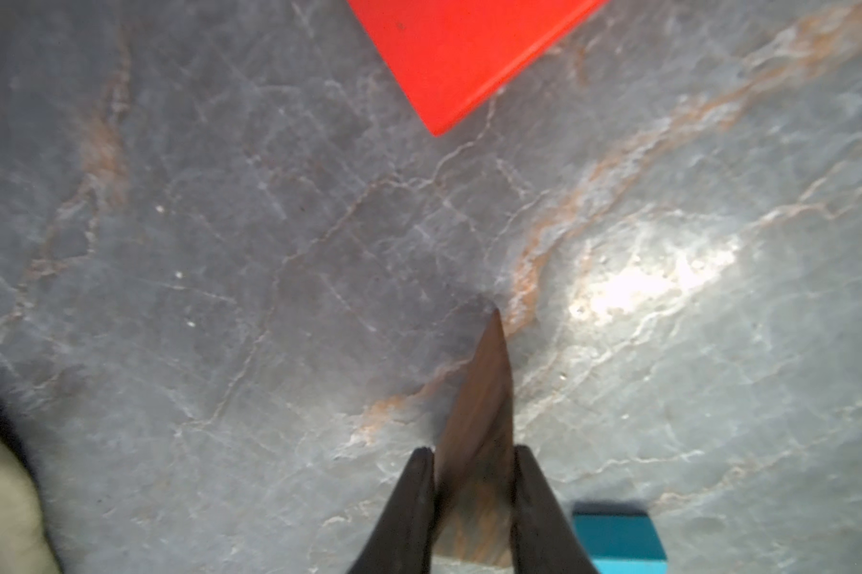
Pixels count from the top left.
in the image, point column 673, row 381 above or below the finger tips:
above
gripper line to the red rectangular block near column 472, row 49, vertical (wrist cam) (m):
0.10 up
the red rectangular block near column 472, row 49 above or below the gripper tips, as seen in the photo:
above
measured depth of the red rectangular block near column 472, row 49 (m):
0.06
